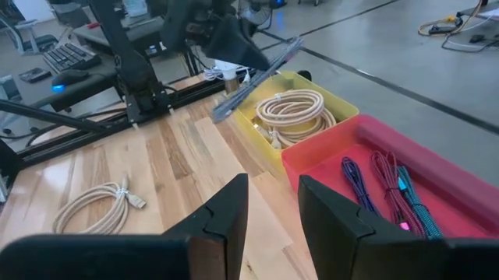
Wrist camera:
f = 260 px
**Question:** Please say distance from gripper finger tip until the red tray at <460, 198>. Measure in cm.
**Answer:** 37.0 cm.

